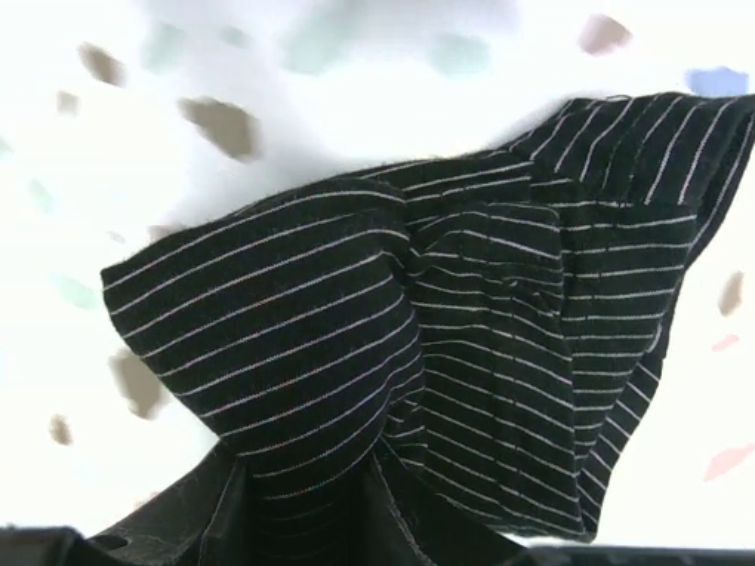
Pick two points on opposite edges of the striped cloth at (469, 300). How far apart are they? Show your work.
Actual size ~ 9.4 cm
Opposite edges: (420, 160), (550, 534)
Size in pixels = sqrt((550 - 420)**2 + (534 - 160)**2) = 396 px
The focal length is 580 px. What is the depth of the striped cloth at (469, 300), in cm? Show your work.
Depth = focal length * actual size / size in pixels = 580 * 9.4 / 396 = 13.8 cm
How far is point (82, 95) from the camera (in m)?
0.136
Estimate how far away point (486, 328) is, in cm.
13.1
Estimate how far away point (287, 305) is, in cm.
10.9
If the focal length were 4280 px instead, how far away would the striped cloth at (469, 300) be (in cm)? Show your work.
Depth = focal length * actual size / size in pixels = 4280 * 9.4 / 396 = 101.6 cm
